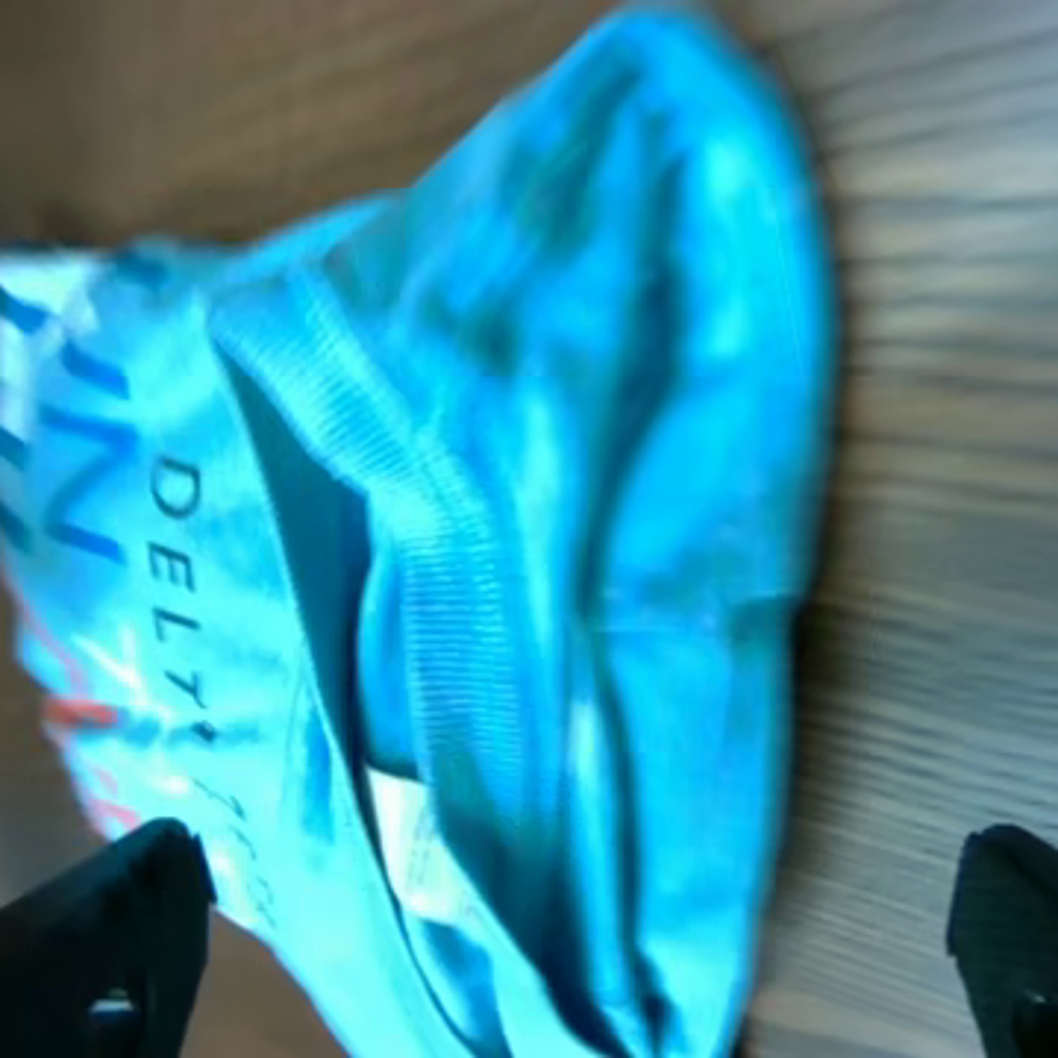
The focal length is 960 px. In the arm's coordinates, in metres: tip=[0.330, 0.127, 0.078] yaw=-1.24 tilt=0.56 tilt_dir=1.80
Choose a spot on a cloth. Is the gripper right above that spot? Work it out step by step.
Cloth: pixel (407, 451)
Where the gripper would land: (850, 570)
Error right in the image ≈ -0.056 m
Error up in the image ≈ 0.025 m
Image right, in the arm's axes = (cos(yaw), sin(yaw)) = (cos(-1.24), sin(-1.24)) = (0.325, -0.946)
Image up, in the arm's axes = (-sin(yaw), cos(yaw)) = (0.946, 0.325)
Move = error right × image right + error up × image up = -0.056 × (0.325, -0.946) + 0.025 × (0.946, 0.325) = (0.005, 0.061) m
Goal = tip + move = (0.330, 0.127) + (0.005, 0.061) = (0.335, 0.188) m
Distance to move = √(0.005² + 0.061²) = 0.061 m
Lined up (within 0.02 m)? 0.061 ≥ 0.02, so no
